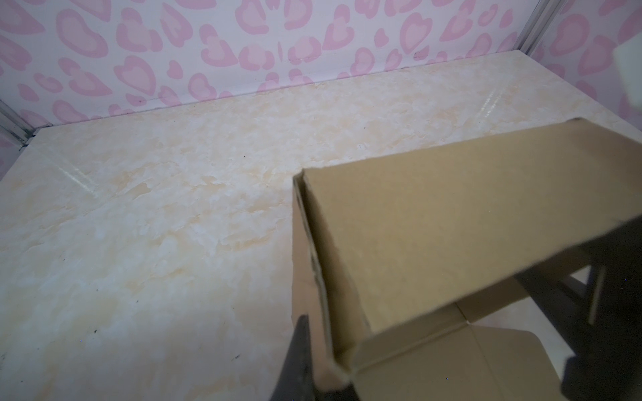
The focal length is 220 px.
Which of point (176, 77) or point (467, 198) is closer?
point (467, 198)

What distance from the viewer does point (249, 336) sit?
9.64 inches

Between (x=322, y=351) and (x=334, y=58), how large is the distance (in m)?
0.569

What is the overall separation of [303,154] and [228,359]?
287 millimetres

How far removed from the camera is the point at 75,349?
0.248m

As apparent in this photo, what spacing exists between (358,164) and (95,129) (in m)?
0.620

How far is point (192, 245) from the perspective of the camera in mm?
309

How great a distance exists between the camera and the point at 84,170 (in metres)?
0.405

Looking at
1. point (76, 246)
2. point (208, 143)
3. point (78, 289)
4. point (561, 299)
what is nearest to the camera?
point (561, 299)

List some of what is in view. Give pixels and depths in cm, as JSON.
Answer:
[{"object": "broad brown panel", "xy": [451, 226], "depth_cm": 6.6}]

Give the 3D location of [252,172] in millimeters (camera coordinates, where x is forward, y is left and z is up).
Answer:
(376, 101, 42)

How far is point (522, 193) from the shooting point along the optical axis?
0.077 meters

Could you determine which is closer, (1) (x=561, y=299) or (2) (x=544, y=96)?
(1) (x=561, y=299)

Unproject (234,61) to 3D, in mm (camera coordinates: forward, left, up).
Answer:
(486, 168, 279)

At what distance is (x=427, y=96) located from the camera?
464 millimetres

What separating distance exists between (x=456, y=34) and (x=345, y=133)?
385 millimetres

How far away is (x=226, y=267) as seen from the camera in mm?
288

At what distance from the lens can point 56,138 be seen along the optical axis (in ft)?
1.512
